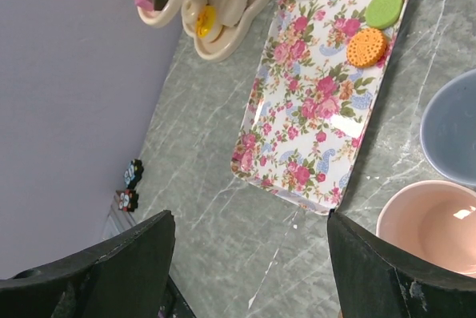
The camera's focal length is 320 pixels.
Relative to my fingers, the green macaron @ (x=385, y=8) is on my right.
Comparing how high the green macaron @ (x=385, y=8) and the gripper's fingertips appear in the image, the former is higher.
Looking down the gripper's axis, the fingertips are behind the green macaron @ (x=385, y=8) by 313 millimeters.
